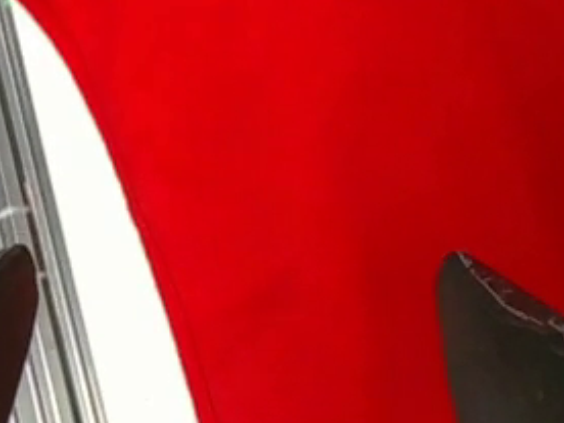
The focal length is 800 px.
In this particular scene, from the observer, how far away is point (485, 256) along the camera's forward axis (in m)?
0.264

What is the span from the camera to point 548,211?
25.0 centimetres

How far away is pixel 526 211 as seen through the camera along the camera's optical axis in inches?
10.02

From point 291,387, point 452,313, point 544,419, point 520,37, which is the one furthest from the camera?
point 291,387

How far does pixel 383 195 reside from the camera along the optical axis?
0.936ft

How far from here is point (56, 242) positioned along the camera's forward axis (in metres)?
0.451

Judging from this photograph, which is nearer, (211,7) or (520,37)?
(520,37)

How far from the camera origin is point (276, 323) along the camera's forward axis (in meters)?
0.319

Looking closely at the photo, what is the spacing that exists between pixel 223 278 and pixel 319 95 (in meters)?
0.089

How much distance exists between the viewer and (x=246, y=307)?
0.328m

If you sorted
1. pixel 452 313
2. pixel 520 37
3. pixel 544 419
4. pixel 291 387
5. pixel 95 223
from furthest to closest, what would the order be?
1. pixel 95 223
2. pixel 291 387
3. pixel 520 37
4. pixel 452 313
5. pixel 544 419

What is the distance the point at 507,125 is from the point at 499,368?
15.7 centimetres

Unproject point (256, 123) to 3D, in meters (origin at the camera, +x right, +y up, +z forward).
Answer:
(-0.010, 0.035, 0.319)

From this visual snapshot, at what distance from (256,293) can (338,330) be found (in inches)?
1.60

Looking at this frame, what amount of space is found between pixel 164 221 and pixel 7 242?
0.576ft

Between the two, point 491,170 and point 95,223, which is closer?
point 491,170

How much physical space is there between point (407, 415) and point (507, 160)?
9.7 centimetres

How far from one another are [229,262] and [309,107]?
0.075 metres

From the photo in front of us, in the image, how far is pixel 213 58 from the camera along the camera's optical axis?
13.05 inches

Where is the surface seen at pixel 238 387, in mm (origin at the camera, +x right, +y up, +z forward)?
(-18, -72, 333)

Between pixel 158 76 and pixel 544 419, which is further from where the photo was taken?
pixel 158 76

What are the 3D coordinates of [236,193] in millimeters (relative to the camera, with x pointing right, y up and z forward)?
(-19, 8, 329)

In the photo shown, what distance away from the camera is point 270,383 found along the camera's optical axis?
0.322 metres
